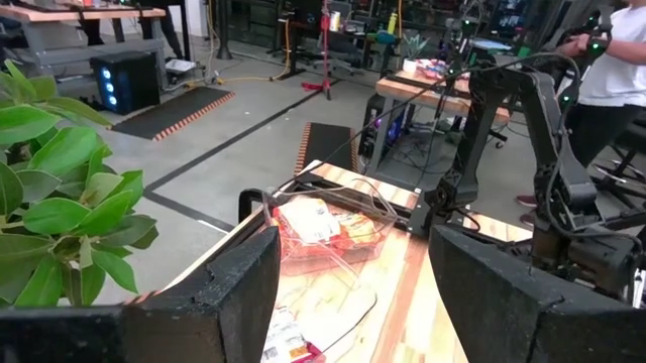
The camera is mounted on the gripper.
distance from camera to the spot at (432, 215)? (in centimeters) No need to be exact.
80 centimeters

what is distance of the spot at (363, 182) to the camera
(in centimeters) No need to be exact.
102 centimeters

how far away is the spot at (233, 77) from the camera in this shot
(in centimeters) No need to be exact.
543 centimeters

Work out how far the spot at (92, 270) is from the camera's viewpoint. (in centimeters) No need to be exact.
20 centimeters

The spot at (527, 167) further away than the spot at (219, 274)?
yes

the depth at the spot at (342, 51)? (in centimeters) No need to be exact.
515 centimeters

